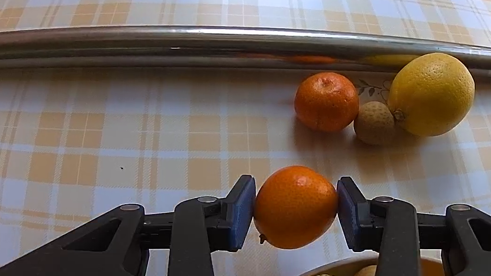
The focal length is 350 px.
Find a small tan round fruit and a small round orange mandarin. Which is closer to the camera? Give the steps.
Small tan round fruit: pixel (374, 122), depth ≈ 21.8 cm
Small round orange mandarin: pixel (295, 206), depth ≈ 12.7 cm
Compare the depths: 12.7 < 21.8
Answer: small round orange mandarin
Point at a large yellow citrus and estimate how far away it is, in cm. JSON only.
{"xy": [432, 93], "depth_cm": 20.8}
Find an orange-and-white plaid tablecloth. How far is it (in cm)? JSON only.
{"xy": [112, 140], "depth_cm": 19.6}
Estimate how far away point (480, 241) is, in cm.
8.0
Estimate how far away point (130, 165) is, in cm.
19.1
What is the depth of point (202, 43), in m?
0.219
